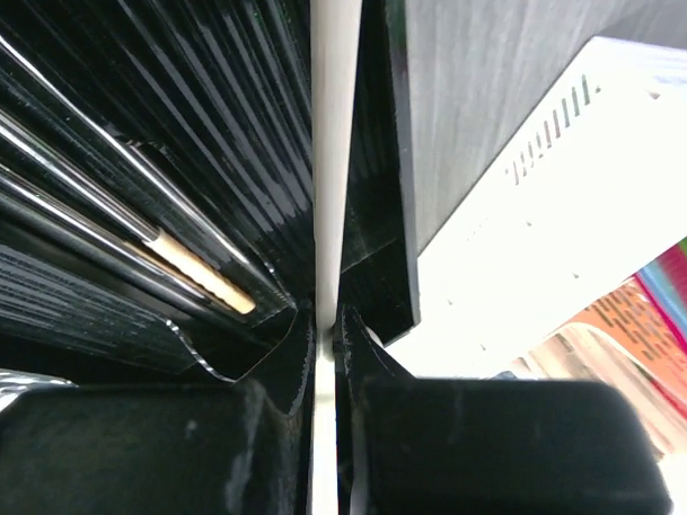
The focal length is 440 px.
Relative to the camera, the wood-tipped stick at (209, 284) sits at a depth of 168 millimetres.
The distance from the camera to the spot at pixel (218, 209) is 141 millimetres.
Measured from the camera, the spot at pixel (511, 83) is 190 millimetres away.
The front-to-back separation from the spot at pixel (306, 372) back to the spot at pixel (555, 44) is 94 millimetres.
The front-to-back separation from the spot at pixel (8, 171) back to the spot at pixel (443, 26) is 46 millimetres.
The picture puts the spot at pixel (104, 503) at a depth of 29 millimetres.
